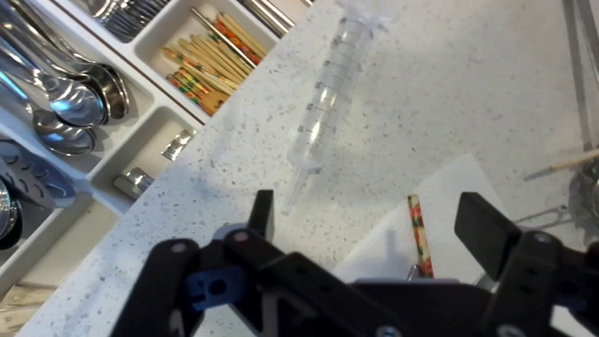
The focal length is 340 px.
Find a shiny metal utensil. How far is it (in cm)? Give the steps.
Position in the image: (38, 181)
Opposite edges: (21, 198), (44, 159)
Apparent size = sqrt((44 - 21)^2 + (198 - 159)^2) = 45 px
Physical size: about 4.7 cm
Depth = focal length * physical size / apparent size = 340 * 4.7 / 45 = 35.5 cm
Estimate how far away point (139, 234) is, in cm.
24.7
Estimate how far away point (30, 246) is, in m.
0.335
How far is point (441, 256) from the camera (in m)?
0.301
